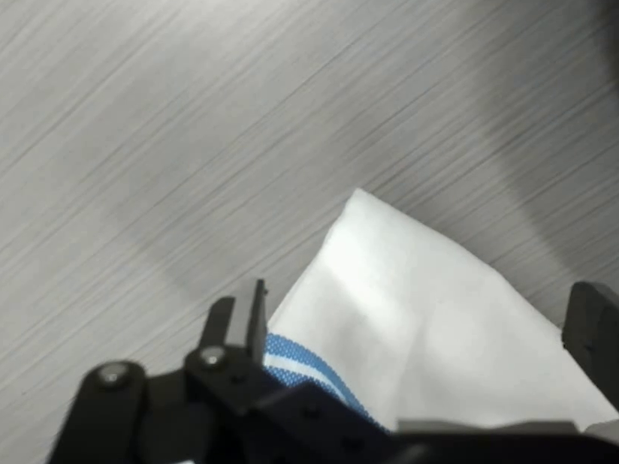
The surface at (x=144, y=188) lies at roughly 24 cm from the camera.
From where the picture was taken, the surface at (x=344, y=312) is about 22 cm away.
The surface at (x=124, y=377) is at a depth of 10 cm.
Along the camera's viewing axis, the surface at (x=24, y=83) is 23 cm out.
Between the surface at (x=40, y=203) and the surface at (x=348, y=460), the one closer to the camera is the surface at (x=348, y=460).
